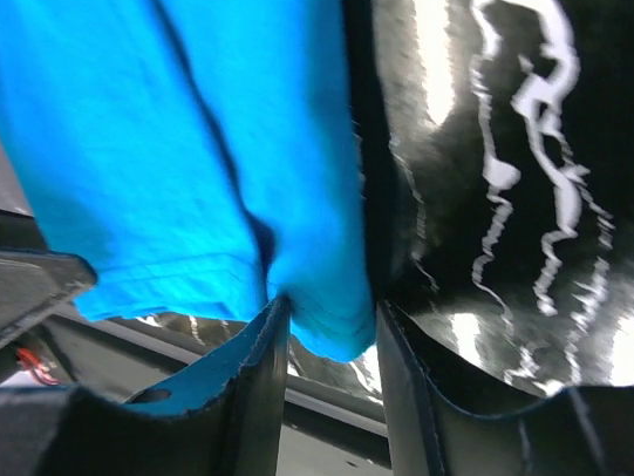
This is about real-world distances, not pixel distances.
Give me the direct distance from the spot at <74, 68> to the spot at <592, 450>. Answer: 0.177 meters.
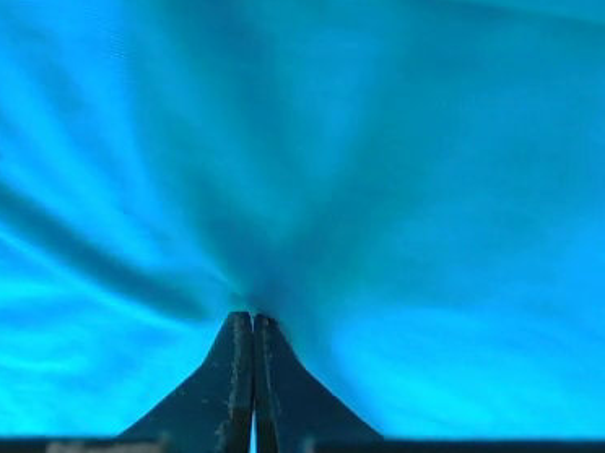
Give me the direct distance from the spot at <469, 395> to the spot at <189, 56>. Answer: 0.108 meters.
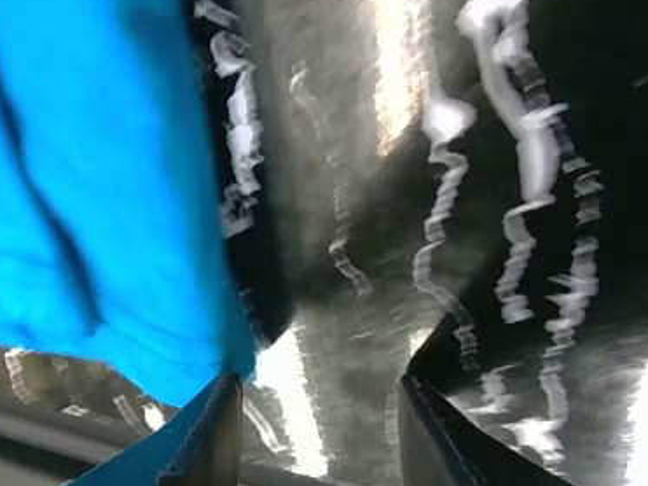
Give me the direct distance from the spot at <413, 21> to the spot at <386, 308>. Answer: 0.057 meters.
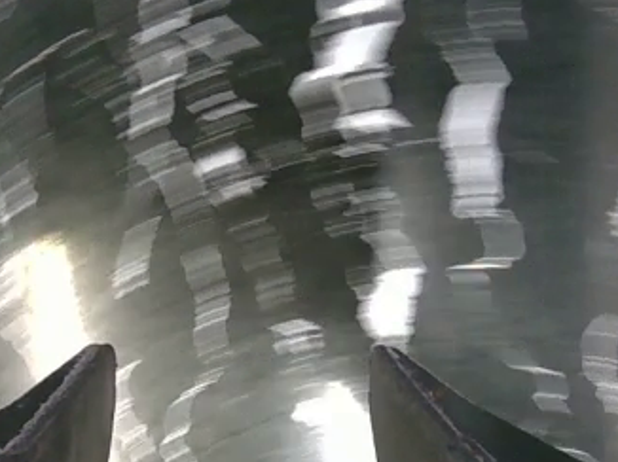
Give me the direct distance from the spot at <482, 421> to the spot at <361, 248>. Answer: 0.181 meters.
